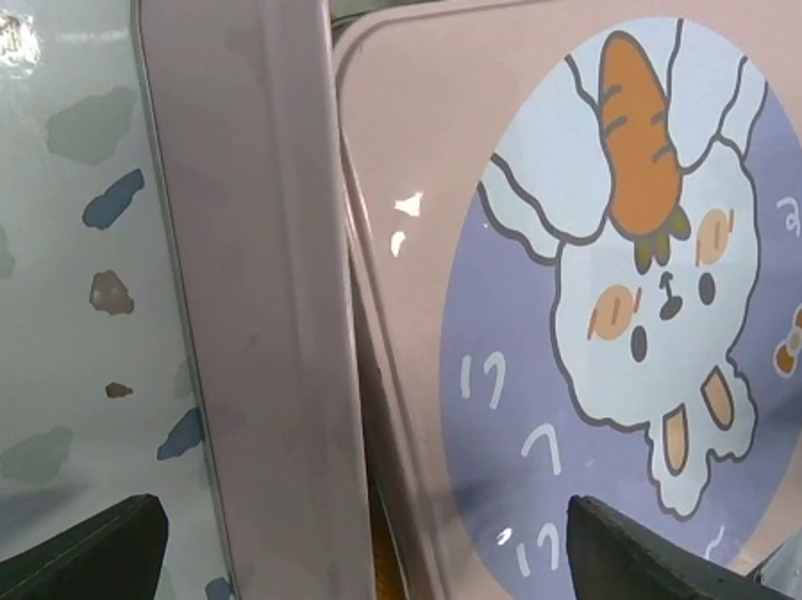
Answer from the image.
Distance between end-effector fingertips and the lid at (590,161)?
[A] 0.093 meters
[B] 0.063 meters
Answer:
[A] 0.093 meters
